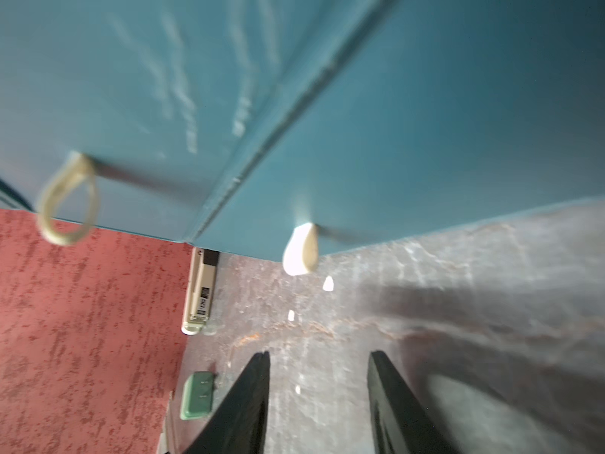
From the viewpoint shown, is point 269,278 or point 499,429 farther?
point 269,278

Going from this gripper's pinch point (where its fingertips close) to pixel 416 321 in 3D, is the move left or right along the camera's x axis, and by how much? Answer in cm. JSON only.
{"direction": "right", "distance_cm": 3.9}

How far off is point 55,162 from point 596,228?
142 millimetres

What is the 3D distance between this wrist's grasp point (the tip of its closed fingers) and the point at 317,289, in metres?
0.067

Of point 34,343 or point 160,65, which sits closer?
point 160,65

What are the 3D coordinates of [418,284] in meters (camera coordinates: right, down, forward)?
(0.046, 0.021, 0.098)

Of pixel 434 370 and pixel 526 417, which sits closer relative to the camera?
pixel 526 417

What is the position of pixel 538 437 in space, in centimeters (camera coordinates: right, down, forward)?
(5.8, 4.8, 6.0)

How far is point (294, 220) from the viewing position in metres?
0.102

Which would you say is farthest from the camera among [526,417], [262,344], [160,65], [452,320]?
[262,344]

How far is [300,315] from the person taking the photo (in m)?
0.175

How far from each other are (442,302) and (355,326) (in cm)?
4.8

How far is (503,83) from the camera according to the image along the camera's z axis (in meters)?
0.037

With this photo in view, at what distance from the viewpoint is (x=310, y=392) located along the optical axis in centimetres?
14.6

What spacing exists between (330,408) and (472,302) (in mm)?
89

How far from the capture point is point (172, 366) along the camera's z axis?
60.2cm

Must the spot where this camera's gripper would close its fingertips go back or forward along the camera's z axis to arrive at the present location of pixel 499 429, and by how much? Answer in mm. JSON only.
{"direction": "back", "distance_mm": 29}

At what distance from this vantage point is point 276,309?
209mm

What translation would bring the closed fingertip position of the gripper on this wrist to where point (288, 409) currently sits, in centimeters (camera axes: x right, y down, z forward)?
(-1.4, 5.7, 6.5)

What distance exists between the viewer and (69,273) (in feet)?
1.770

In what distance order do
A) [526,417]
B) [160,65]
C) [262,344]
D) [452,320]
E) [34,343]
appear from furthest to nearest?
[34,343] → [262,344] → [452,320] → [526,417] → [160,65]

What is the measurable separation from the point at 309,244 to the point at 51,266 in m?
0.661

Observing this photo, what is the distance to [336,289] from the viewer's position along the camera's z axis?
144 mm

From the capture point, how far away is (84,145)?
6.5 centimetres

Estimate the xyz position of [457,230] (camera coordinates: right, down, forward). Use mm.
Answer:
(56, 1, 88)

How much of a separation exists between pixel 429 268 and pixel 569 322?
0.040m

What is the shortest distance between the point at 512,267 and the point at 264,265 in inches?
8.27
